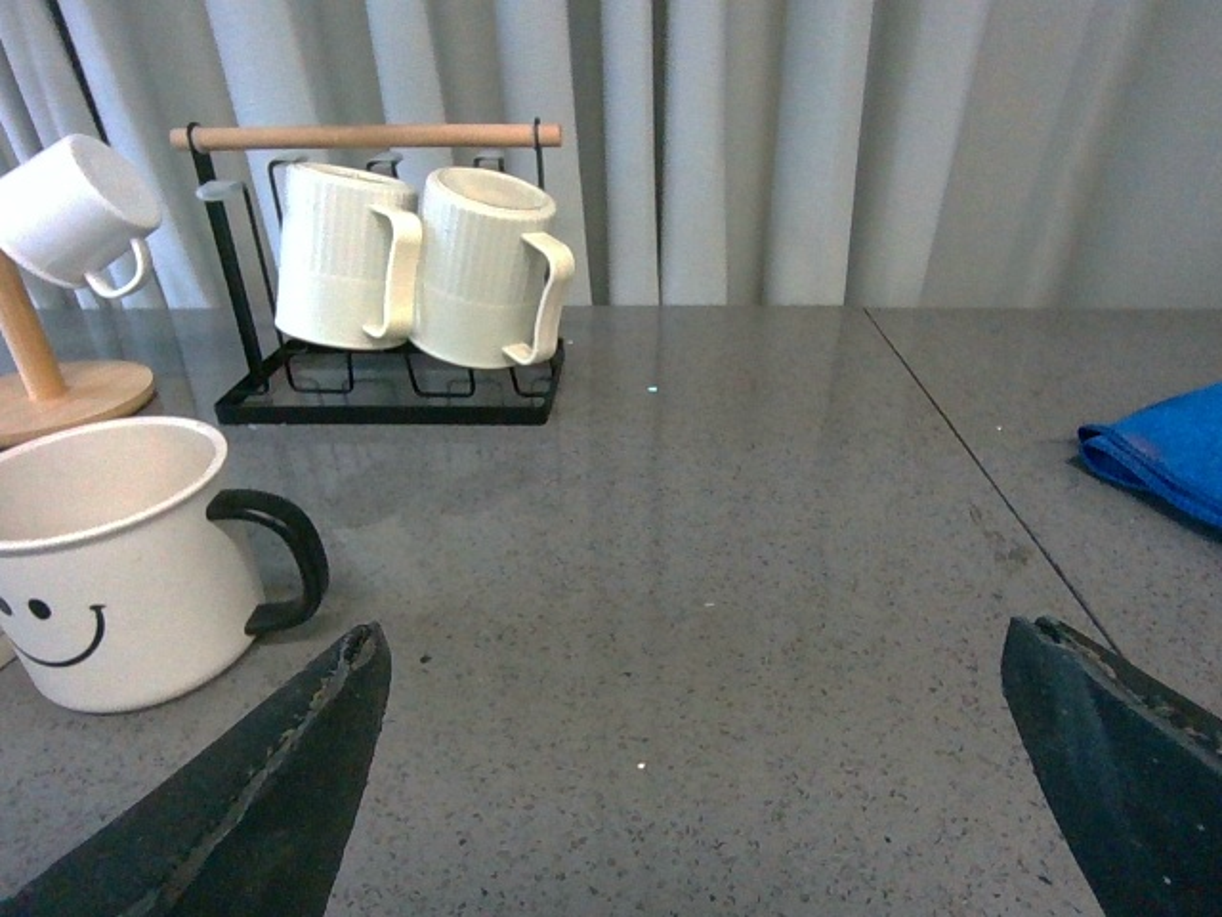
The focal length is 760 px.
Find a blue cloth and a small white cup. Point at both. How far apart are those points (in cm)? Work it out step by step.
Blue cloth: at (1165, 449), depth: about 41.4 cm
Small white cup: at (79, 205), depth: about 44.8 cm
Gap in the image plane: about 63.8 cm
Depth gap = 44.8 - 41.4 = 3.4 cm
Distance = sqrt(gap in the image plane^2 + depth gap^2) = sqrt(63.8^2 + 3.4^2) = 63.9 cm
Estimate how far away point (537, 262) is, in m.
0.45
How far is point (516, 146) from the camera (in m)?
0.47
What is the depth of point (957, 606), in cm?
34.7
